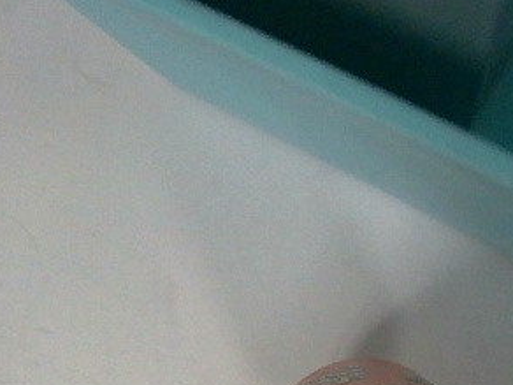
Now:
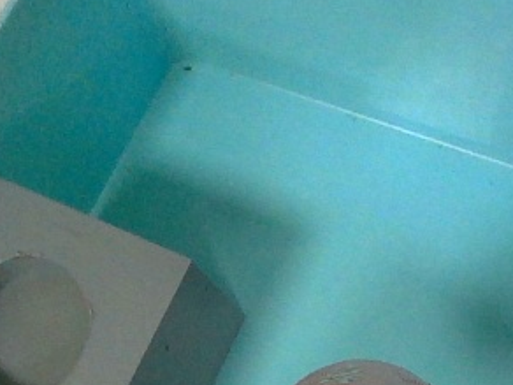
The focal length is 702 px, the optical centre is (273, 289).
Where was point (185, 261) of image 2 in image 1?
out of view
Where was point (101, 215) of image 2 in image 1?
out of view
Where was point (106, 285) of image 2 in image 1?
out of view
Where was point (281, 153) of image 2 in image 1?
out of view
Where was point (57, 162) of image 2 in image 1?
out of view
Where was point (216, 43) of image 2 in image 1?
out of view
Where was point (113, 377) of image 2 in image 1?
out of view
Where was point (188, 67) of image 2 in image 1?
out of view
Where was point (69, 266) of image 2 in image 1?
out of view
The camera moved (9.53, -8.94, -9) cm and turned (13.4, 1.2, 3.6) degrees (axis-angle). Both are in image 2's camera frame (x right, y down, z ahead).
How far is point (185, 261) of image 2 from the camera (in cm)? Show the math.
Same point in image 1: out of view, so can't triangulate
Depth ≈ 23.0 cm
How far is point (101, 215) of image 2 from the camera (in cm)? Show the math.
Same point in image 1: out of view, so can't triangulate
Depth ≈ 33.2 cm
